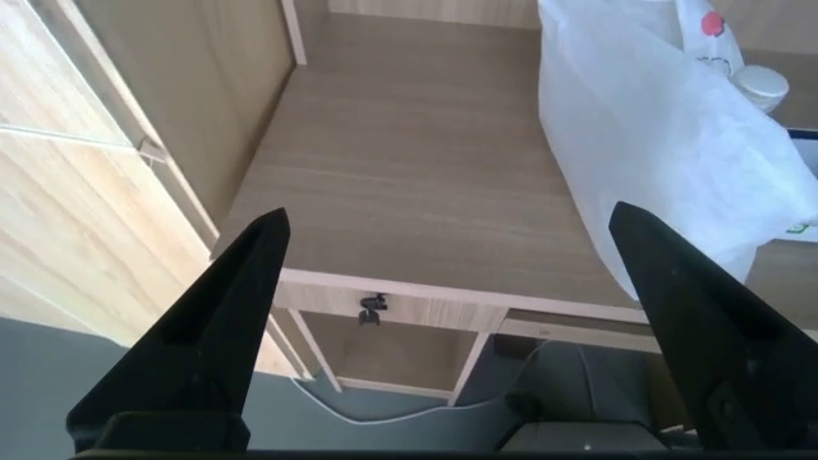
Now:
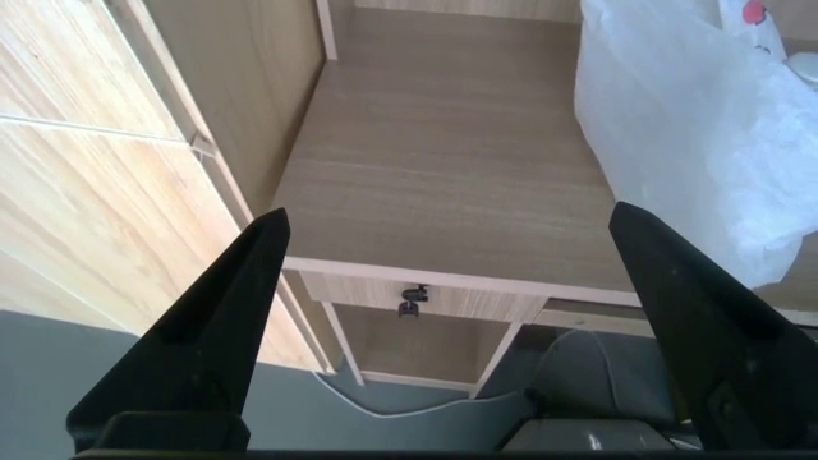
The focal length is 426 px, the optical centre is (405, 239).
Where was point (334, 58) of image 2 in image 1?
[303, 62]
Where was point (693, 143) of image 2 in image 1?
[643, 155]
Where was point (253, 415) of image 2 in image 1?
hidden
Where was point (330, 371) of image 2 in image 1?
[307, 377]
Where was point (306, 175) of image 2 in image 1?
[267, 181]
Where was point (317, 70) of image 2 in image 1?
[285, 75]
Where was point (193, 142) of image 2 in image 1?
[141, 147]
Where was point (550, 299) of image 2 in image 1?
[511, 309]
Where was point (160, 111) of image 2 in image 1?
[103, 116]
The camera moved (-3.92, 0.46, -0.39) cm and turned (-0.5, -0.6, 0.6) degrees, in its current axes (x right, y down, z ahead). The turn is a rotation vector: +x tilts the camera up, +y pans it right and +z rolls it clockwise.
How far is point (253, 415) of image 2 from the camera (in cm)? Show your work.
In image 1: hidden, so can't triangulate
Estimated depth ≈ 102.8 cm
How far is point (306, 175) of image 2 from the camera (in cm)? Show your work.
In image 1: (267, 181)
Lens distortion: small
With the camera's turn undone = (267, 181) rotated by (0.5, 0.6, -0.6) degrees = (271, 179)
Parallax in x = 271 - 306 = -35 px
Pixels from centre = 271 - 405 = -134 px
Depth = (focal length * move right - pixels from centre * move ahead) / parallax = (426 * (-3.92) - (-134) * (-0.39)) / (-35) = (-1669.92 - 52.26) / (-35) = -1722.18 / (-35) = 49.2 cm
